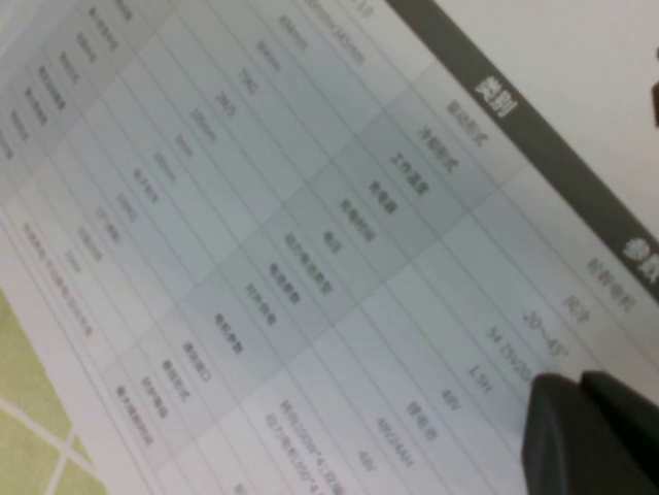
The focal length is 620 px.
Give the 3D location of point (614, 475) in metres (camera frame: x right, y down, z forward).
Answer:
(0.038, 0.029, 0.084)

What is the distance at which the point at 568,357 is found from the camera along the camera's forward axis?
12.5 centimetres

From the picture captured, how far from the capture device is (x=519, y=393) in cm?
12.8

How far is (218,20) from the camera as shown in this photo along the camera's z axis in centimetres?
15.7

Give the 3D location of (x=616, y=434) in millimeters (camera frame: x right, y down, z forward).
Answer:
(45, 27, 98)

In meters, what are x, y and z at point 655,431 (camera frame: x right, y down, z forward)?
(0.050, 0.026, 0.095)

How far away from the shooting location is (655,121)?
0.12 m

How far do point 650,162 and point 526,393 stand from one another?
51mm

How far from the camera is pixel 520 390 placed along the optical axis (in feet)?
0.42

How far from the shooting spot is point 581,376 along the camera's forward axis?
12.0 cm

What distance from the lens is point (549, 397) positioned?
0.11 meters

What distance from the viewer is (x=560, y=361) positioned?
126mm

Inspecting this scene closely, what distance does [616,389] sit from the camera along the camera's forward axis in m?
0.11
